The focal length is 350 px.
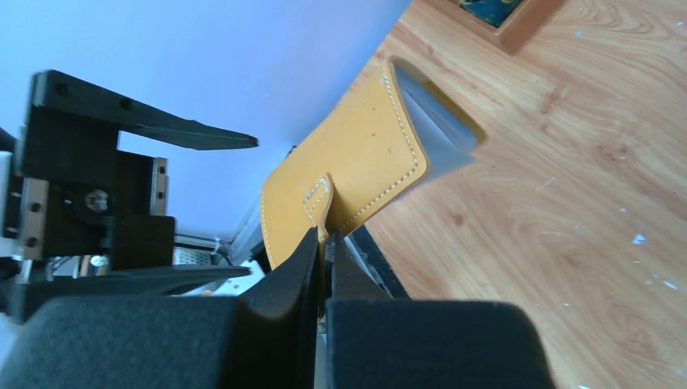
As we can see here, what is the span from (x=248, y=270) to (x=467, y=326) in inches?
8.55

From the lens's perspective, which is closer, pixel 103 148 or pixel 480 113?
pixel 103 148

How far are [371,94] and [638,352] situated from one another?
0.327 m

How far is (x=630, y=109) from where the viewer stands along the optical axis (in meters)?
0.333

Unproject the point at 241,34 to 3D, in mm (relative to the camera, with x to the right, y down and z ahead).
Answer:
(-155, -249, 546)

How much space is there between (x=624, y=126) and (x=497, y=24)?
0.179 meters

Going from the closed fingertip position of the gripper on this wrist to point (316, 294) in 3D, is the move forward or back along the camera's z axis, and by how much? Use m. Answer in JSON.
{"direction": "back", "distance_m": 0.068}

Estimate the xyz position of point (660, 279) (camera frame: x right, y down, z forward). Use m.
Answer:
(0.269, 0.073, 0.290)

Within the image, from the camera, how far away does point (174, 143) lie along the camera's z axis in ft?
0.818

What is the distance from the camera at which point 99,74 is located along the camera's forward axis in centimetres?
50.2

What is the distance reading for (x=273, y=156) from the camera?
72.4cm

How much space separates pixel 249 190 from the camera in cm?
75.6

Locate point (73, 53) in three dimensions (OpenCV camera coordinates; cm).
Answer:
(-36.7, -19.0, 47.4)

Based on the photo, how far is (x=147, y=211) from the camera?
0.857ft

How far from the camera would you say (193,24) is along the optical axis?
0.511m

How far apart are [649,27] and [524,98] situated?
121 mm

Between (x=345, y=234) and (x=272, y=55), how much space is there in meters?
0.523

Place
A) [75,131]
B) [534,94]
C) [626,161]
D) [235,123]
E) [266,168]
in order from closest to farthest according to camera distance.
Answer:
[75,131]
[626,161]
[534,94]
[235,123]
[266,168]

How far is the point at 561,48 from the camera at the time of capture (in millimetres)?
393

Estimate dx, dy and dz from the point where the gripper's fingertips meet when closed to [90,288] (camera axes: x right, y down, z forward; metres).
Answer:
(-0.138, 0.035, 0.049)

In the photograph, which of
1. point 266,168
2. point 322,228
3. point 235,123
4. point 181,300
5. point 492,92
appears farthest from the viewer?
point 266,168

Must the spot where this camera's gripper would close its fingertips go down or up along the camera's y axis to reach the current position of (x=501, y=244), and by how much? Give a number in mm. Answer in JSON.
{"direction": "down", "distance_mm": 39}

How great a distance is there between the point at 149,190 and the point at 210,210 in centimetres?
50.3

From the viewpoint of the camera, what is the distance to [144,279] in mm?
211

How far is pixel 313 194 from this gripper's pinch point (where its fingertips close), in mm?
20

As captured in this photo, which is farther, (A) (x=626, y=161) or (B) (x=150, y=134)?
(A) (x=626, y=161)

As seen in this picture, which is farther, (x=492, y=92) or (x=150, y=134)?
(x=492, y=92)
